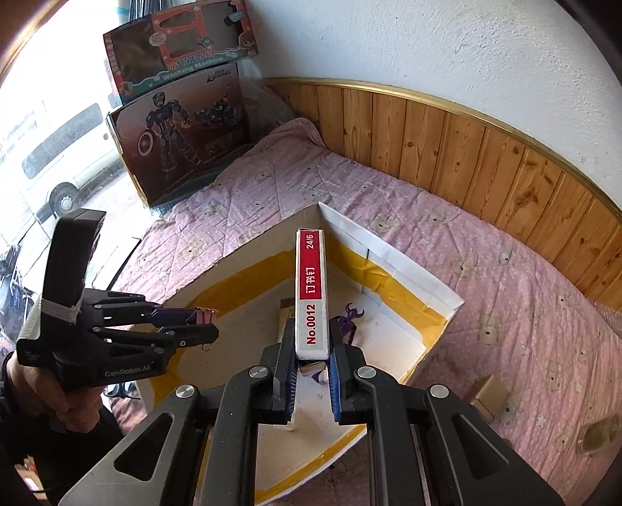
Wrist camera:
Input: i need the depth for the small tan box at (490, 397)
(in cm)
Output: 19.1 cm
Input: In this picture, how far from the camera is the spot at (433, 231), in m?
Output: 0.428 m
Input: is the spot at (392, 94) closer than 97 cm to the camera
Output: Yep
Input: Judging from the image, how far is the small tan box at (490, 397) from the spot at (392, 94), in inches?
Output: 23.0 in
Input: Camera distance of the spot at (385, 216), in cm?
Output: 46.3 cm
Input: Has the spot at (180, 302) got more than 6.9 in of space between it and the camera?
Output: Yep
